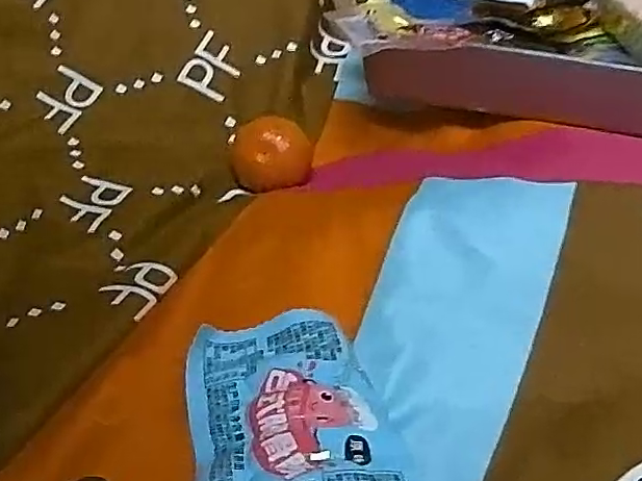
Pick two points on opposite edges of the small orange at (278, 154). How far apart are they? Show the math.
True span ~ 3.9 cm
Edges: (230, 154), (314, 154)
Apparent span = 314 - 230 = 84 px
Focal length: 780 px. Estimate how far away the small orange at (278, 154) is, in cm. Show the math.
Distance = focal length * true span / apparent span = 780 * 3.9 / 84 = 36.2 cm
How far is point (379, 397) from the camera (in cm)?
25.2
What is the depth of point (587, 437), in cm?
24.4
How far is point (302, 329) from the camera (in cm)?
25.7
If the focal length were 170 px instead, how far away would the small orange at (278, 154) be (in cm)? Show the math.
Distance = focal length * true span / apparent span = 170 * 3.9 / 84 = 7.9 cm
